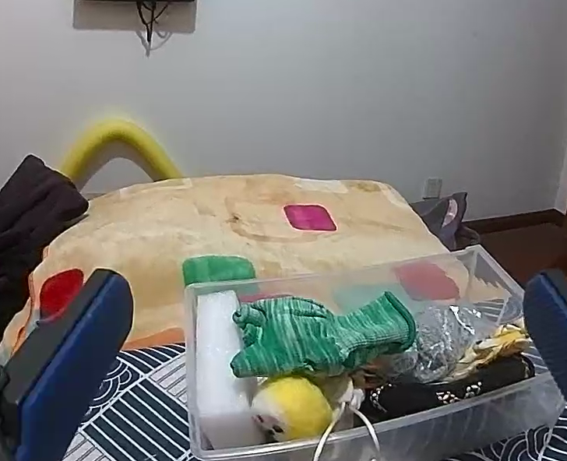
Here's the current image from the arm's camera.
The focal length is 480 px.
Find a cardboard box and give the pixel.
not in the image
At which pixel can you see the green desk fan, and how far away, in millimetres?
no green desk fan in view
